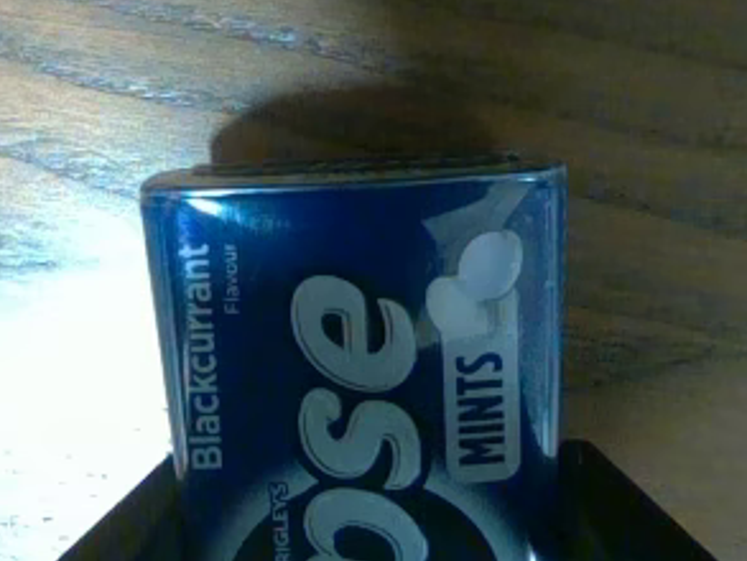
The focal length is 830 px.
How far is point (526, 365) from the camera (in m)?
0.075
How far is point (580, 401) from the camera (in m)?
0.098
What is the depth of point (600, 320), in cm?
9.6
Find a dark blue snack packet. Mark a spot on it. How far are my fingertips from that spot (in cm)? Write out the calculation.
Where the fingertips would meet: at (375, 509), depth ≈ 9.5 cm
Dark blue snack packet: at (360, 276), depth ≈ 7.3 cm
Ahead = object depth − fingertip depth = 7.3 − 9.5 = -2.2 cm
Right of the fingertips ≈ -0.1 cm
Down from the fingertips ≈ -2.9 cm
Distance = √(ahead² + right² + down²) = √((-2.2)² + (-0.1)² + (-2.9)²) = 3.6 cm
